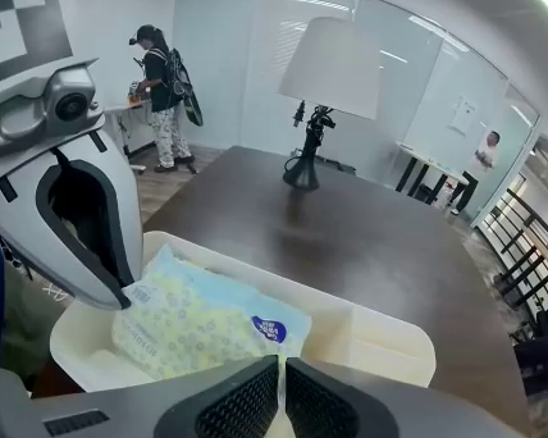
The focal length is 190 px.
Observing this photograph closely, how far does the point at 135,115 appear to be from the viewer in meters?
2.09

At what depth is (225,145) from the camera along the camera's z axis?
111.68 inches

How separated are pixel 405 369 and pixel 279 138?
2.84m

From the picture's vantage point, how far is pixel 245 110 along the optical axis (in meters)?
2.52

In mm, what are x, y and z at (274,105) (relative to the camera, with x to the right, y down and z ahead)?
(1, -1471, 2428)

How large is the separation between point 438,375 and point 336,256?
0.24 meters

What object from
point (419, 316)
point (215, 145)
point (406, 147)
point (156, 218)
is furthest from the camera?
point (215, 145)

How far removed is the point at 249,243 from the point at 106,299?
8.73 inches

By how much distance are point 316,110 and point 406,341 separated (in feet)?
1.51

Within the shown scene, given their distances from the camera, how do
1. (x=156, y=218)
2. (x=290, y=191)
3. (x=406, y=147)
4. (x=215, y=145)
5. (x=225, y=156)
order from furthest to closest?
(x=215, y=145)
(x=406, y=147)
(x=225, y=156)
(x=290, y=191)
(x=156, y=218)

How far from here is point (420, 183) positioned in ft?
7.74

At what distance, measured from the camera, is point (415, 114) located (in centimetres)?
206.2

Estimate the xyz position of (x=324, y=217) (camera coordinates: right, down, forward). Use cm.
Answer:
(10.6, -0.6, 40.2)

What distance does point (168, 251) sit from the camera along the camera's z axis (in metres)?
0.14

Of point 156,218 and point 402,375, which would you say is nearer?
point 402,375

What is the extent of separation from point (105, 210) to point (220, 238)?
0.648ft

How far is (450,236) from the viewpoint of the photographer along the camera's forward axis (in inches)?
18.74

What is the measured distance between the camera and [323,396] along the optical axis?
61 millimetres

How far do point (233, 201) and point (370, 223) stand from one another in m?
0.31

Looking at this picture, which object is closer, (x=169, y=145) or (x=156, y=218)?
(x=156, y=218)

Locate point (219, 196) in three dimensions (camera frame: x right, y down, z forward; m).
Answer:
(-0.111, -0.048, 0.397)

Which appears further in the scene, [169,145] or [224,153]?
[169,145]

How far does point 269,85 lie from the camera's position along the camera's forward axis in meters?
2.29
